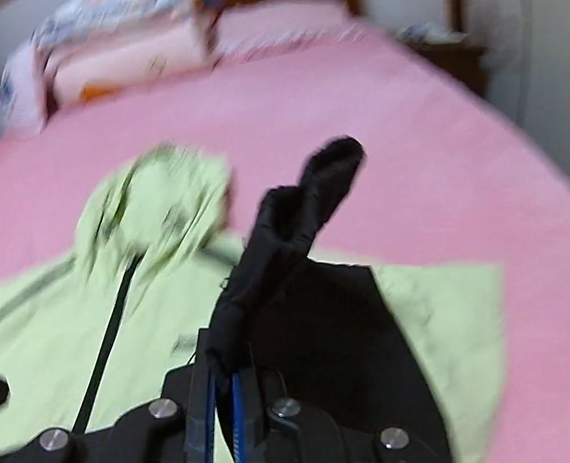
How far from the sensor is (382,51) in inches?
43.63

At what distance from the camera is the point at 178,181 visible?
1.703 feet

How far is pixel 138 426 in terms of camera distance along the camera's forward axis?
0.213 feet

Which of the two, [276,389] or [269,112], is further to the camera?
[269,112]

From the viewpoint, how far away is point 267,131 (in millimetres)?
698

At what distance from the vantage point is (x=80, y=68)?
41.92 inches

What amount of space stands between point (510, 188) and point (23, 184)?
104.9 cm

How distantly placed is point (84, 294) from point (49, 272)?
98mm

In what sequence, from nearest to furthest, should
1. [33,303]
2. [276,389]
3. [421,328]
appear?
1. [276,389]
2. [421,328]
3. [33,303]

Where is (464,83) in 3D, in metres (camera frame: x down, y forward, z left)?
(-0.730, 1.486, -0.926)

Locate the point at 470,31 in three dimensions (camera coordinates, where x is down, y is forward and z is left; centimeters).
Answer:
(-108.0, 151.6, -107.2)

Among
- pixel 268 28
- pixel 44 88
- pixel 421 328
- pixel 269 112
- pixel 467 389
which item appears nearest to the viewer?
pixel 467 389

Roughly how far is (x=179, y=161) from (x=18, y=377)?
0.43 m

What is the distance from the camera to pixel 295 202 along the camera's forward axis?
3.79 inches

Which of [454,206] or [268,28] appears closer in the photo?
[454,206]

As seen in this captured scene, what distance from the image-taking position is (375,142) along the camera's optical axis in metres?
0.61

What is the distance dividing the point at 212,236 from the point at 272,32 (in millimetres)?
1179

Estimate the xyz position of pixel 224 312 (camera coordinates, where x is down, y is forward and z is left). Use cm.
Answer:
(2.2, 9.1, 1.6)

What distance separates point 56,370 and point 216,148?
0.50 meters

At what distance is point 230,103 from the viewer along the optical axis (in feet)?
2.84

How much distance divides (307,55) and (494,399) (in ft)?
3.99

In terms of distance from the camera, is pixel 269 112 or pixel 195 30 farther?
pixel 195 30

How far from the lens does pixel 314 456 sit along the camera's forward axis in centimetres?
6.3
